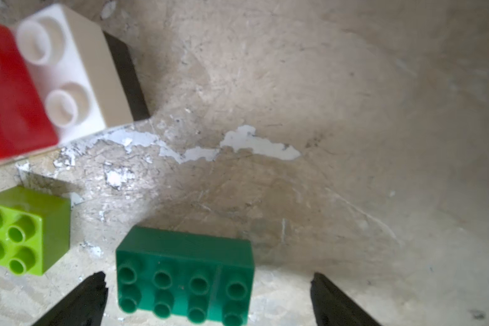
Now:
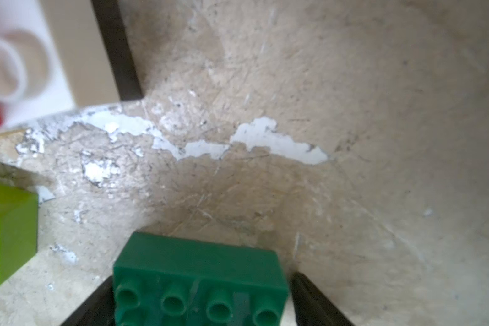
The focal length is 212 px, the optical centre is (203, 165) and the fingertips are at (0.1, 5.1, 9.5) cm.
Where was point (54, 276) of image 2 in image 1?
[83, 269]
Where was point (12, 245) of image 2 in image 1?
[52, 240]
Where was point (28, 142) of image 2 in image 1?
[63, 158]
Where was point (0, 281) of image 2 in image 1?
[43, 270]
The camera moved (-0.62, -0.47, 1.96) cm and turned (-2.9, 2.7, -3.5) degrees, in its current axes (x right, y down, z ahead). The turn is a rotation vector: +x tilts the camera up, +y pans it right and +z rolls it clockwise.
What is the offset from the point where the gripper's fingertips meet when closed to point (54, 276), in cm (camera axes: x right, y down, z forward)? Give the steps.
In image 1: (83, 269)
Lens distortion: small
With the camera's turn undone = (83, 269) rotated by (2.9, -2.7, 3.5) degrees = (66, 251)
Disparity in y = 251 - 276 = -25 px
Pixels from centre = 251 - 165 = 86 px
Depth = (focal length × move down - pixels from centre × move ahead) / disparity = (212 × (-0.47) - 86 × 1.96) / (-25) = (-99.64 - 168.56) / (-25) = -268.2 / (-25) = 10.7 cm
Right of the camera ≈ -7.5 cm
Down from the camera ≈ 5.3 cm
From the fingertips = (right, down, depth) - fingertips = (-7.5, 5.3, 10.7) - (0.1, 5.1, 9.5) = (-7.6, 0.2, 1.2) cm
Between the fingers? no
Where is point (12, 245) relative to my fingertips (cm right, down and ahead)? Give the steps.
In image 1: (52, 240)
Lens distortion: small
With the camera's turn undone = (52, 240) rotated by (2.9, -2.7, 3.5) degrees = (35, 221)
Disparity in y = 221 - 245 = -24 px
Pixels from centre = 221 - 165 = 56 px
Depth = (focal length × move down - pixels from centre × move ahead) / disparity = (212 × (-0.47) - 56 × 1.96) / (-24) = (-99.64 - 109.76) / (-24) = -209.4 / (-24) = 8.7 cm
Right of the camera ≈ -7.9 cm
Down from the camera ≈ 3.1 cm
From the fingertips = (right, down, depth) - fingertips = (-7.9, 3.1, 8.7) - (0.1, 5.1, 9.5) = (-8.0, -2.0, -0.8) cm
Between the fingers? no
